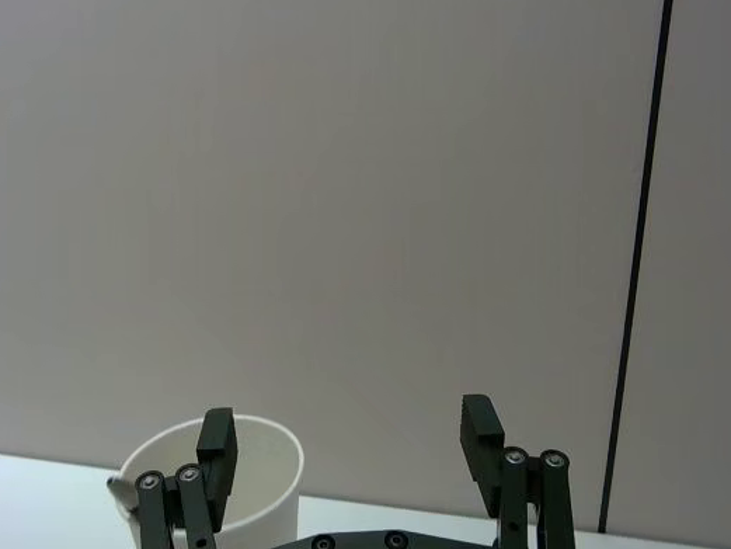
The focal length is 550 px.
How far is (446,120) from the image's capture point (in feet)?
1.007

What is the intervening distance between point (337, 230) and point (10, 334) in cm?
29.3

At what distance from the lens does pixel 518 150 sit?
30.6 centimetres

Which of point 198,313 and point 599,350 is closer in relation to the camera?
point 599,350

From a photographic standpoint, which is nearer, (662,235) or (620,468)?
(662,235)

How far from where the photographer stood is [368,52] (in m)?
0.301

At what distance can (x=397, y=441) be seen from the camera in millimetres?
392

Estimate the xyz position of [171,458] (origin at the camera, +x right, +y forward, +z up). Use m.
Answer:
(-0.100, 0.281, -0.095)

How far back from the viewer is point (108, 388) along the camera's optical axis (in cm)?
42.8

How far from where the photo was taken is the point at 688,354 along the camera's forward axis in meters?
0.330

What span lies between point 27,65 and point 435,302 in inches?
12.01

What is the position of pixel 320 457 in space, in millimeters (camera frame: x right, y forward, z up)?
(-34, 409, -134)

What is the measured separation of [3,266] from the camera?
1.333 ft

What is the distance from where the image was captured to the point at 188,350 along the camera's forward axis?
40.0cm

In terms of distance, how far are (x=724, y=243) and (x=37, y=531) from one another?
480 millimetres

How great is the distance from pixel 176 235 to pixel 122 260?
0.163ft

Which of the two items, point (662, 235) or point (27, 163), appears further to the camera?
point (27, 163)

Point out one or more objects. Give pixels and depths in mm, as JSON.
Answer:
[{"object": "cup", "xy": [257, 483], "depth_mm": 314}]
